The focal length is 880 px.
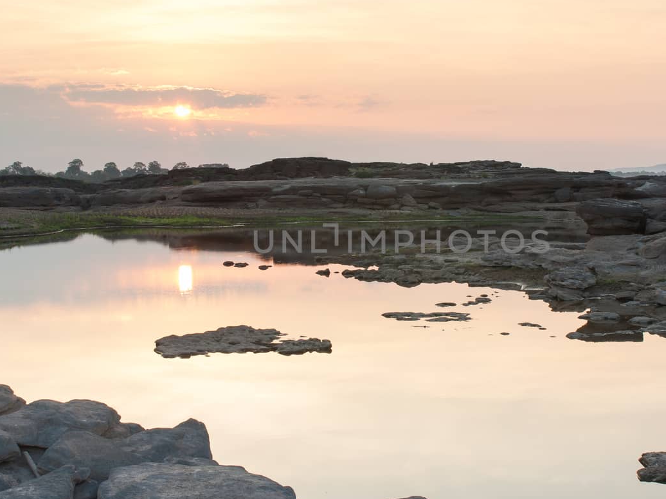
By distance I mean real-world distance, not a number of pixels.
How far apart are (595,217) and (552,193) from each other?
95.4 feet

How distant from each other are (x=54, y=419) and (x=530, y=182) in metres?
56.4

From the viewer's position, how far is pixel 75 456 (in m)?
8.79

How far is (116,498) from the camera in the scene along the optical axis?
7792mm

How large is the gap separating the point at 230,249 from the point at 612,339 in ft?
81.8

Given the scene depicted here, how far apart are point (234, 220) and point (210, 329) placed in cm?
4101

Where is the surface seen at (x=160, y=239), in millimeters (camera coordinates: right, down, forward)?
(-9025, -549, 46969)

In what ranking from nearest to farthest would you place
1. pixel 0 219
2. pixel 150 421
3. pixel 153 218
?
pixel 150 421
pixel 0 219
pixel 153 218

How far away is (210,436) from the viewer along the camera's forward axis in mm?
10971

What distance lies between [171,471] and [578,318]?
13213mm

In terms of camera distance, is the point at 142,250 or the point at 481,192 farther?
the point at 481,192

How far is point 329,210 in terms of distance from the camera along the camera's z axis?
64.1 metres

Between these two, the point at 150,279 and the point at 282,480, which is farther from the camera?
the point at 150,279

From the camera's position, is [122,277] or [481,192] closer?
[122,277]

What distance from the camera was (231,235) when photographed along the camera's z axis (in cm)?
4902

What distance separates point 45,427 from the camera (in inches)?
381

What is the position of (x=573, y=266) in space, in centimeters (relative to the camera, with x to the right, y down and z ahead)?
(706, 51, 2544)

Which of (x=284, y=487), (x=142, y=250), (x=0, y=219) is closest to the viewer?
(x=284, y=487)

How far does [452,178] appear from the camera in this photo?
73.9m

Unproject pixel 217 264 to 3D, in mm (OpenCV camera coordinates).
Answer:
(-4228, 564, 32797)

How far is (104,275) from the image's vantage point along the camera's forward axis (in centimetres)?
2958

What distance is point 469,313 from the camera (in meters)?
20.4

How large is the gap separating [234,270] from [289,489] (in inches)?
897
